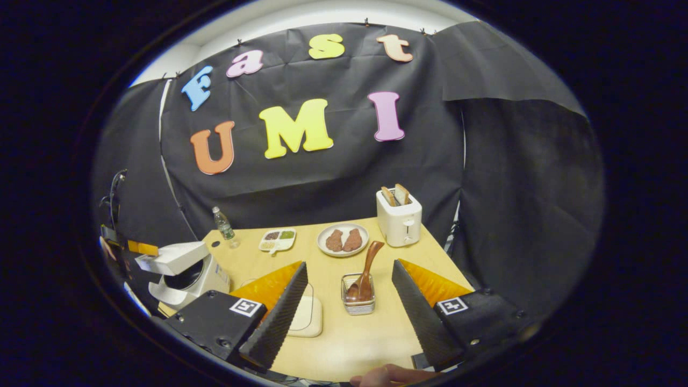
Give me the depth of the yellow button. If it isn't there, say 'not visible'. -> not visible
Which sits closer to the camera, the point at [348, 309] or the white toaster, in this frame? If it isn't there, say 'not visible'. -> the point at [348, 309]
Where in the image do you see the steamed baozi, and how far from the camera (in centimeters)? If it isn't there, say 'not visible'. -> not visible
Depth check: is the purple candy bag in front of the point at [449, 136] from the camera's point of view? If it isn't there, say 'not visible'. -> not visible
Can you see the brown wooden spoon? -> yep
Depth of the point at [220, 165] from the viewer? -> ~75.2 centimeters
